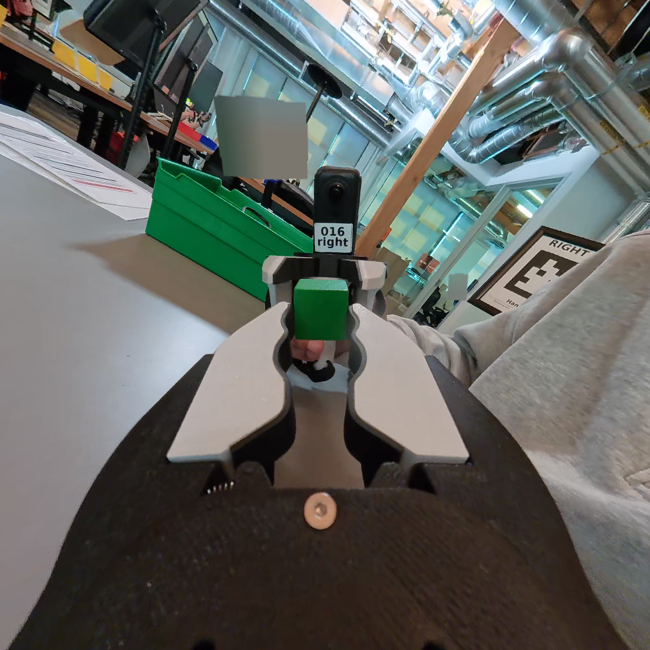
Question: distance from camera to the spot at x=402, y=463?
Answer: 2.5 inches.

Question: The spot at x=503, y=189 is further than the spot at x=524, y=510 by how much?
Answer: 134.5 inches.

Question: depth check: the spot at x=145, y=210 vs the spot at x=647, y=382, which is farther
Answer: The spot at x=145, y=210.

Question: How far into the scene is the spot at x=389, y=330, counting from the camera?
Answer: 4.2 inches.

